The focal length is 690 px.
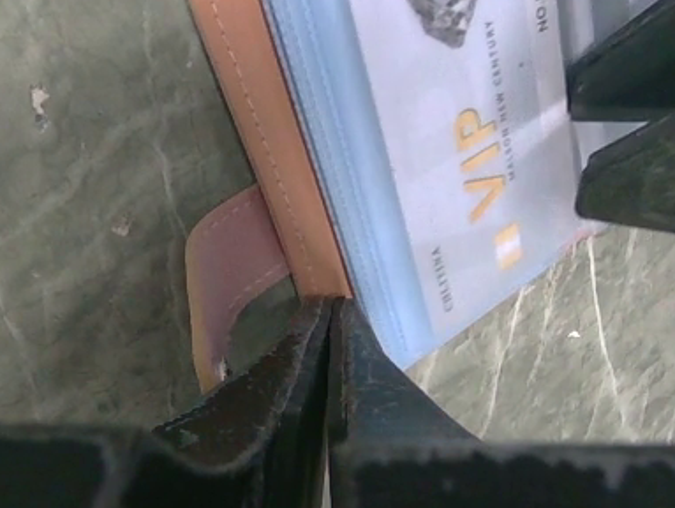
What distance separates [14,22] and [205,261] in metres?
0.053

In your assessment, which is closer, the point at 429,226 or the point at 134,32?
the point at 134,32

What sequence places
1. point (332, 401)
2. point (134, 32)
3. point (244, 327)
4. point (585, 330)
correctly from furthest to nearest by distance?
point (585, 330), point (244, 327), point (134, 32), point (332, 401)

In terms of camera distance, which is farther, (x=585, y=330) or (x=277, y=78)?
(x=585, y=330)

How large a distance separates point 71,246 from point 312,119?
4.8 centimetres

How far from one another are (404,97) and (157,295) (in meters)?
0.062

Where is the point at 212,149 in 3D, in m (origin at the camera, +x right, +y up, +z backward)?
(-0.023, 0.020, -0.130)

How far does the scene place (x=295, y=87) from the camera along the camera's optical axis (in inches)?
4.90

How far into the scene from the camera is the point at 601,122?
171 mm

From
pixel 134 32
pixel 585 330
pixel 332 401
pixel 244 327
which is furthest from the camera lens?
pixel 585 330

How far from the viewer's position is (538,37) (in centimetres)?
15.1

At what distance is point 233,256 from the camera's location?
0.138 metres

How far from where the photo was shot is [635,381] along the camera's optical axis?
0.807ft

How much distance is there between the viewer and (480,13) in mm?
140

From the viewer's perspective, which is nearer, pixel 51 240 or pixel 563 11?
pixel 51 240

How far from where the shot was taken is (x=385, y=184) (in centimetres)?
14.1

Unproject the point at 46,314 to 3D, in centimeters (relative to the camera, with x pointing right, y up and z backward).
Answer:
(-5.1, -1.1, -12.3)

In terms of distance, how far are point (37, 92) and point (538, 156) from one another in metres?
0.109

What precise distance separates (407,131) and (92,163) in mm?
61

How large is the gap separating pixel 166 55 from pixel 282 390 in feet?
0.207

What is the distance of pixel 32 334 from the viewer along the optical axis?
0.123 metres

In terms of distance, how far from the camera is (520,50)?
149 mm

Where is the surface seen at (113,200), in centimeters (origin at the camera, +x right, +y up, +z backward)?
(-4.0, 1.0, -12.3)
